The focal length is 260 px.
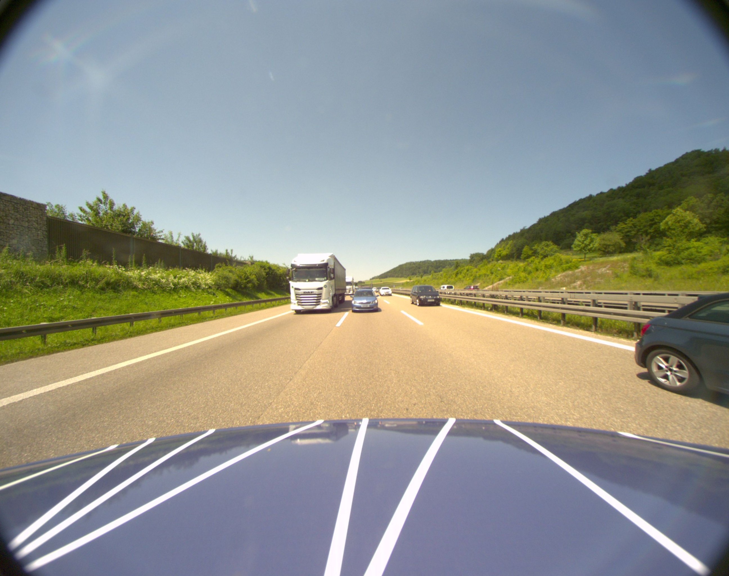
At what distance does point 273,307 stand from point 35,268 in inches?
529

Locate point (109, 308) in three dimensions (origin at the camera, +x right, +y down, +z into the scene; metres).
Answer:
(-12.24, 0.82, 12.20)

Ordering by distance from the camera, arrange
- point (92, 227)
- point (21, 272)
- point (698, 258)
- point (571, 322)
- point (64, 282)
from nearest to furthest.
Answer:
point (571, 322) < point (21, 272) < point (64, 282) < point (92, 227) < point (698, 258)

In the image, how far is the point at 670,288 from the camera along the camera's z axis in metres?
24.7

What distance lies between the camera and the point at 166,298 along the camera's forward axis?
16.4 m

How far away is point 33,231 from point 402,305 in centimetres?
2210

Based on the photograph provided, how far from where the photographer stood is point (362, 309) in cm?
1557

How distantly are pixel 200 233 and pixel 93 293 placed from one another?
19933 mm

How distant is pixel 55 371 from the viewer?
566 centimetres

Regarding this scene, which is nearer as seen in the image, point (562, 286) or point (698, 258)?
point (698, 258)

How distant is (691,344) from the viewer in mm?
3170

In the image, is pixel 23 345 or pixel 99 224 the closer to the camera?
pixel 23 345

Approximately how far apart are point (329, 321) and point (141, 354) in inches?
288

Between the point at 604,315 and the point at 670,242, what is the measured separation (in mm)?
36230

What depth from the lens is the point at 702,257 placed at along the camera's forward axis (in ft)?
87.6

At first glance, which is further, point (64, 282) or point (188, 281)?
point (188, 281)

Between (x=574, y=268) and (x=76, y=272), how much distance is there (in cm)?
5958

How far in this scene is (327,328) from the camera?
34.4 feet

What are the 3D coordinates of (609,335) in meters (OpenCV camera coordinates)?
(4.08, 0.74, 4.30)

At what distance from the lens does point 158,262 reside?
20.4 m

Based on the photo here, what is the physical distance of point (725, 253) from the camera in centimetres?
2584

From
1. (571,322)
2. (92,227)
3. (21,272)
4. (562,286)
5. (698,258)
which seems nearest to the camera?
(571,322)

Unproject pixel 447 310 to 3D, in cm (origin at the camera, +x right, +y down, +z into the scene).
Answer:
(531, 129, 1664)
